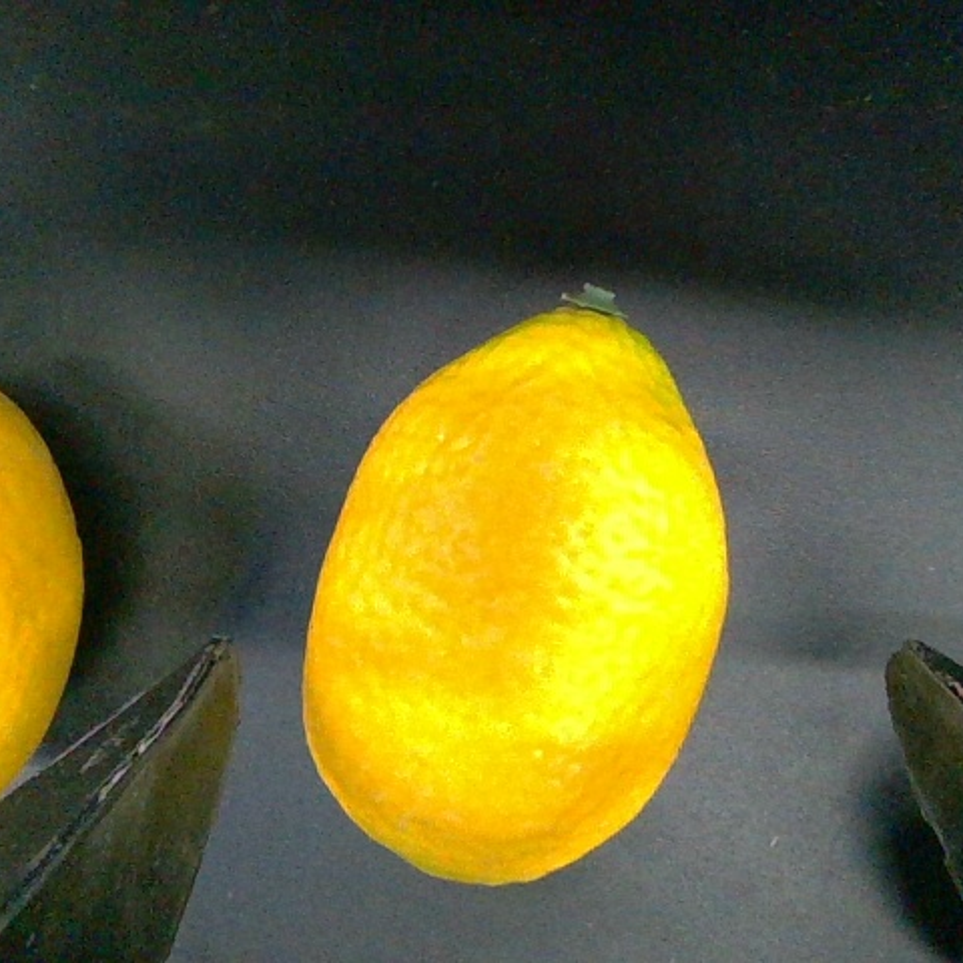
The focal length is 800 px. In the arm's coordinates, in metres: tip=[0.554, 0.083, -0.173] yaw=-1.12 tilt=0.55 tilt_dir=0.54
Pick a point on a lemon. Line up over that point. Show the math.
Lemon: at (516, 604)
Where the gripper would land: (554, 669)
Gap right in the picture ≈ -0.005 m
Gap up in the picture ≈ 0.009 m
Picture right, in the arm's axes = (cos(yaw), sin(yaw)) = (cos(-1.12), sin(-1.12)) = (0.436, -0.900)
Picture up, in the arm's axes = (-sin(yaw), cos(yaw)) = (0.900, 0.436)
Move = gap right · picture right + gap up · picture up = -0.005 · (0.436, -0.900) + 0.009 · (0.900, 0.436) = (0.006, 0.008) m
Target = tip + move = (0.554, 0.083) + (0.006, 0.008) = (0.560, 0.091) m
Length of the move = √(0.006² + 0.008²) = 0.010 m
Already lined up (within 0.02 m)? 0.010 < 0.02, so yes
